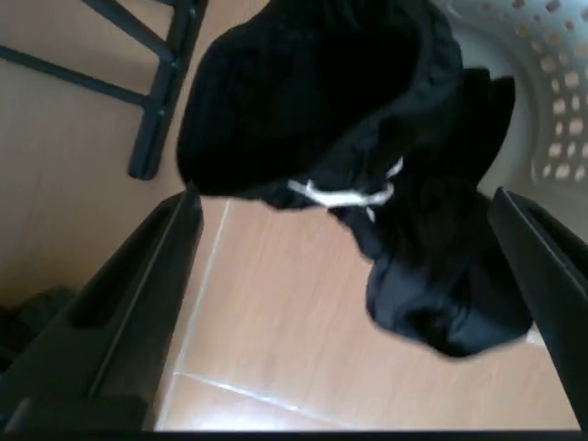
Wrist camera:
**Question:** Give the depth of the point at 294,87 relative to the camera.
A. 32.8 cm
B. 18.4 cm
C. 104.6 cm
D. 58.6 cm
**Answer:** A

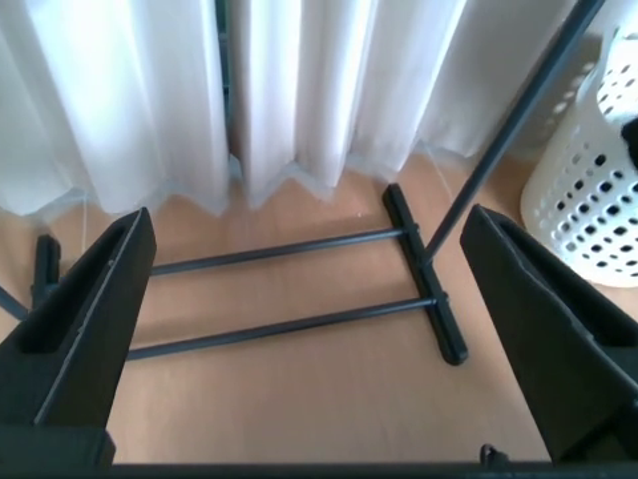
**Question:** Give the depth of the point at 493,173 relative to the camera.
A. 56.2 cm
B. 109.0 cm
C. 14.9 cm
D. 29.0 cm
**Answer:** B

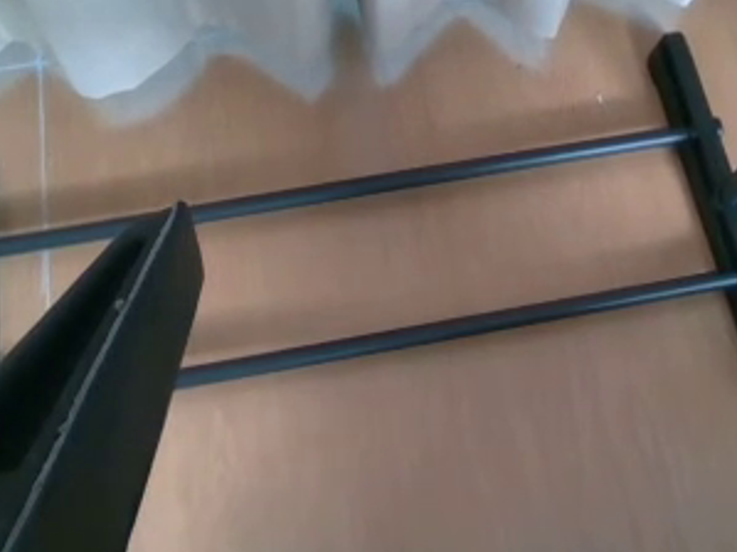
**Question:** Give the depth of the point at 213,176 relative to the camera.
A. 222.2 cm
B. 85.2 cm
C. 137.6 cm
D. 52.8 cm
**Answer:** B

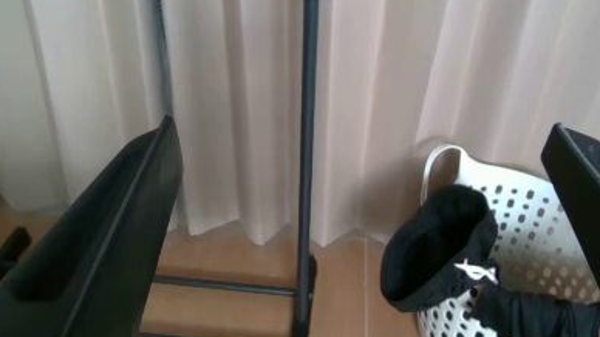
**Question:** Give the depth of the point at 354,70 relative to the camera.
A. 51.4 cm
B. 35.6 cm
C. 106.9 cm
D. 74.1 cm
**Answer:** C

